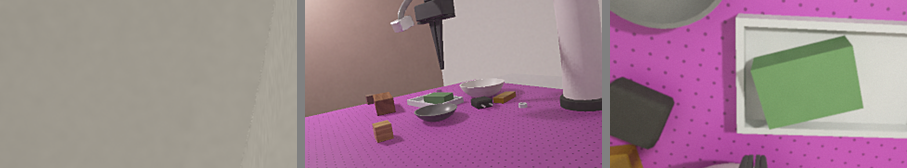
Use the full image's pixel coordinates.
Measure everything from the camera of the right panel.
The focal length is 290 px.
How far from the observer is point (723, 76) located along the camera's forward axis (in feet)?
0.707

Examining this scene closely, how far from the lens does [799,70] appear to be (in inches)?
7.09

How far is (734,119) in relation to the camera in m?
0.230

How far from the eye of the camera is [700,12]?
176mm

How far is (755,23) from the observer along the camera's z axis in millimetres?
183

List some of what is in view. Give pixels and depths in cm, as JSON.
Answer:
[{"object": "block", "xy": [807, 82], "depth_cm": 18.3}, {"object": "tray", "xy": [882, 67], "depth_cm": 20.1}, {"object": "charger", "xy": [631, 111], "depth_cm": 21.1}]

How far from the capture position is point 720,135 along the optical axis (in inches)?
9.33

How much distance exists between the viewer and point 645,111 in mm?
210

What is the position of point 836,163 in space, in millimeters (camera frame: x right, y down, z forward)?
(65, 65, 242)

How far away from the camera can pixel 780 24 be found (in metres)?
0.182
